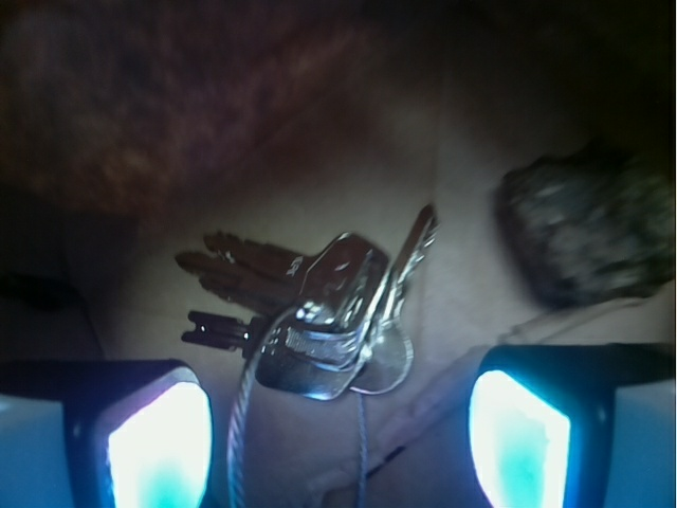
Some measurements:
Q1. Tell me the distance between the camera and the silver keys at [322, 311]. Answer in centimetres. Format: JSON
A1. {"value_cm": 9.1}

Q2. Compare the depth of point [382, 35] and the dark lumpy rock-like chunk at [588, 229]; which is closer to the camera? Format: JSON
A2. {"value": "dark lumpy rock-like chunk at [588, 229]"}

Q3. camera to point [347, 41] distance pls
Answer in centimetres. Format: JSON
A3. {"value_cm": 9.9}

